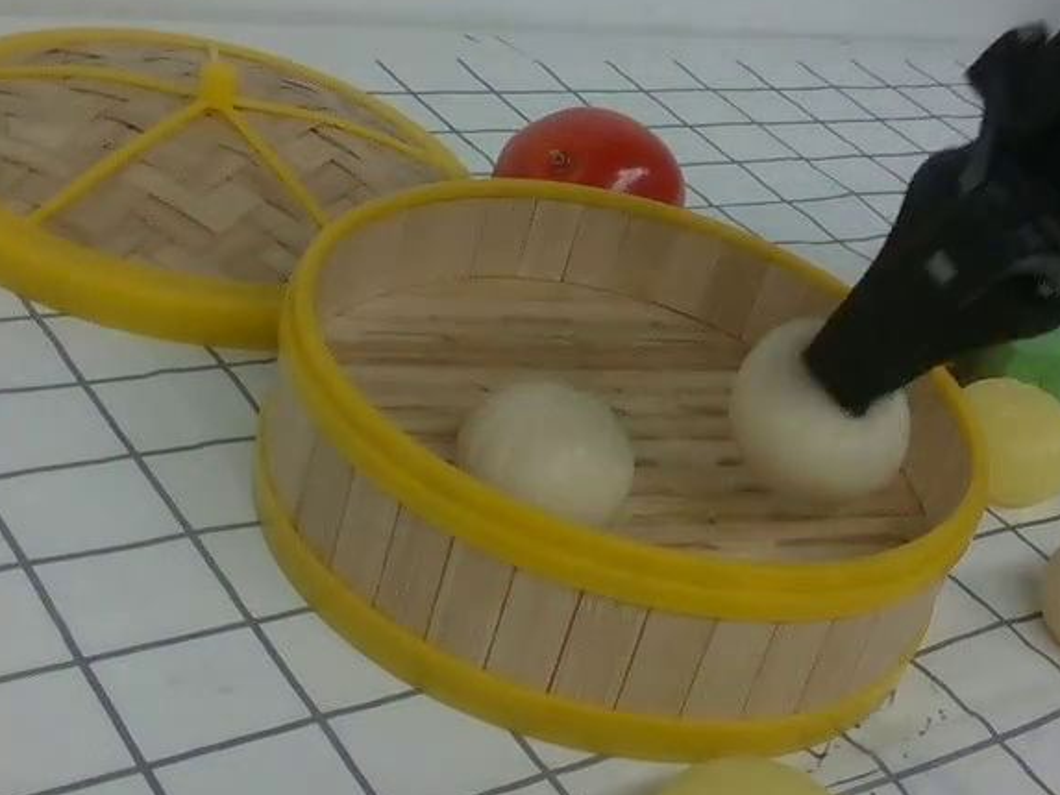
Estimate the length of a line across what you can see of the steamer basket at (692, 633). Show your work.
True span ≈ 19.5 cm
Edge pixels: (280, 364), (940, 584)
Span in pixels = √((940 − 280)² + (584 − 364)²) = 696 px
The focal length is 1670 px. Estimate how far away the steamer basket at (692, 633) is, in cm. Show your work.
Depth = focal length × true span / span in pixels = 1670 × 19.5 / 696 = 46.8 cm
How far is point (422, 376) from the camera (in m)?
0.529
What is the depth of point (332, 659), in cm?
45.6
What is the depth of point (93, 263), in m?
0.549
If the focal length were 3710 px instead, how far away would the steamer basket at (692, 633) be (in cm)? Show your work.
Depth = focal length × true span / span in pixels = 3710 × 19.5 / 696 = 103.9 cm
